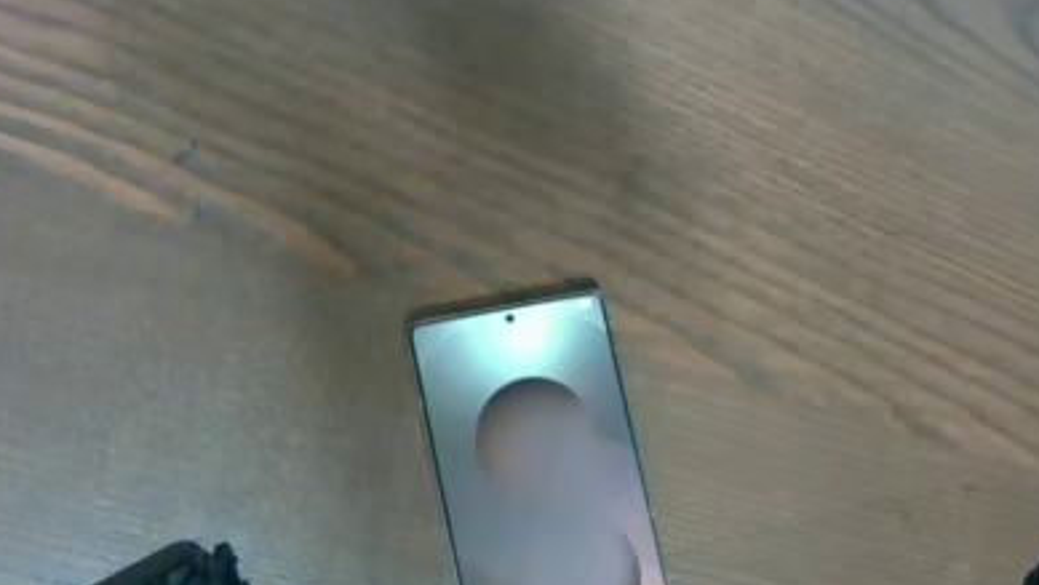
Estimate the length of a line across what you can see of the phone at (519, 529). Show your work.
Actual size ≈ 7.4 cm
Edges: (451, 545), (646, 501)
Size in the image = √((646 - 451)² + (545 - 501)²) = 200 px
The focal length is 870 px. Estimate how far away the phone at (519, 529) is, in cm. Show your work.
Distance = focal length × actual size / size in the image = 870 × 7.4 / 200 = 32.2 cm
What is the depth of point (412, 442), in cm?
31.5
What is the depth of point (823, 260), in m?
0.398
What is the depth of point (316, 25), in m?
0.334
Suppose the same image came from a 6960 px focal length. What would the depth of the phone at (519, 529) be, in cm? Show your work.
Distance = focal length × actual size / size in the image = 6960 × 7.4 / 200 = 257.5 cm
